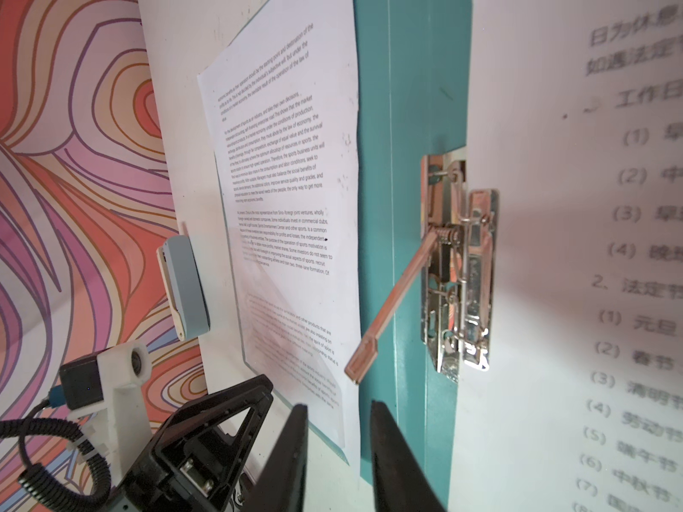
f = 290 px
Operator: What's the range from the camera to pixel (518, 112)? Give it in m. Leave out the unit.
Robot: 0.099
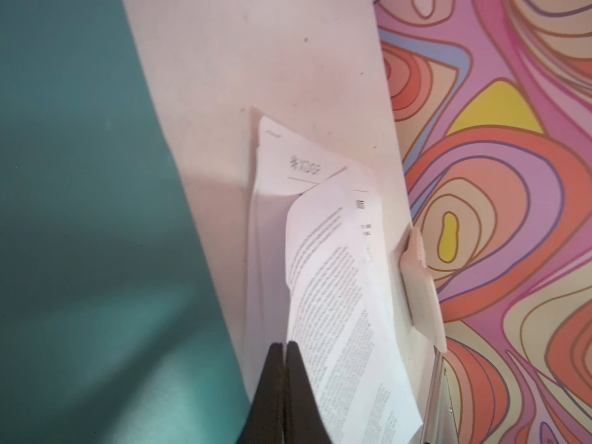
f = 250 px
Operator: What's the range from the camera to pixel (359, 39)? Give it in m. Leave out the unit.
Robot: 0.326
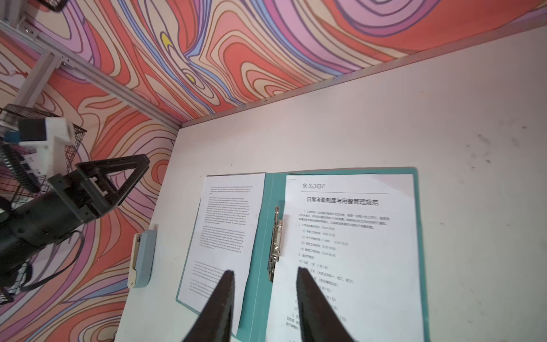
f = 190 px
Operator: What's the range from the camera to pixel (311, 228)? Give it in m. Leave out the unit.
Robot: 0.352
